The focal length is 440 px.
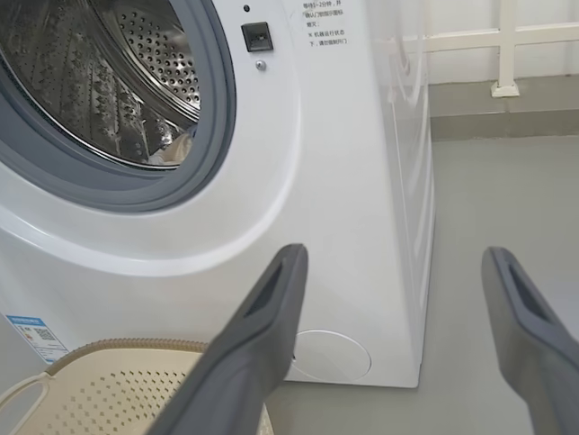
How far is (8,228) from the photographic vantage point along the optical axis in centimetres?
57.1

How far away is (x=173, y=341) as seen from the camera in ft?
1.84

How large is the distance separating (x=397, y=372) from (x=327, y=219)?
232 mm

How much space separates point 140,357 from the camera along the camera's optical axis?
0.59m

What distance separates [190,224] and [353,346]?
22.7cm

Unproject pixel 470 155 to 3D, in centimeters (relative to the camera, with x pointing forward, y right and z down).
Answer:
(99.5, 42.9, -14.7)

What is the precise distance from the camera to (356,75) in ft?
1.07

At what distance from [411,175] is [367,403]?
0.974 feet

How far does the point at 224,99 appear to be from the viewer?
39.7 cm

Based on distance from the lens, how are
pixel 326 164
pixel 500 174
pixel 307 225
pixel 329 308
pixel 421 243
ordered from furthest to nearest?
pixel 500 174 → pixel 421 243 → pixel 329 308 → pixel 307 225 → pixel 326 164

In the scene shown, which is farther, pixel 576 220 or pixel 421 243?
pixel 576 220

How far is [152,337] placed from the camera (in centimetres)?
61.9

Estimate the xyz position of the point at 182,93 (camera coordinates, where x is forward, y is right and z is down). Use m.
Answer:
(0.729, -0.165, -0.197)

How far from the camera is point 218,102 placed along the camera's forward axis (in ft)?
1.31

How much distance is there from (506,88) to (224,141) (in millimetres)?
854

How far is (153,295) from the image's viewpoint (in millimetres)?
563

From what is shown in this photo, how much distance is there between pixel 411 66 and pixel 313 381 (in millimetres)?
408

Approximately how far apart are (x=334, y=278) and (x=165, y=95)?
1.439 ft

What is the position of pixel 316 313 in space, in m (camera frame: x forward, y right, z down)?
(0.500, 0.031, 0.106)

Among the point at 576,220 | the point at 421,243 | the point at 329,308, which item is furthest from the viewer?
the point at 576,220

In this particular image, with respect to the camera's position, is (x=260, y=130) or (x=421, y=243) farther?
(x=421, y=243)

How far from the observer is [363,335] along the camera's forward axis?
0.50 meters

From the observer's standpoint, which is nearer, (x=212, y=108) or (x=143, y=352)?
(x=212, y=108)
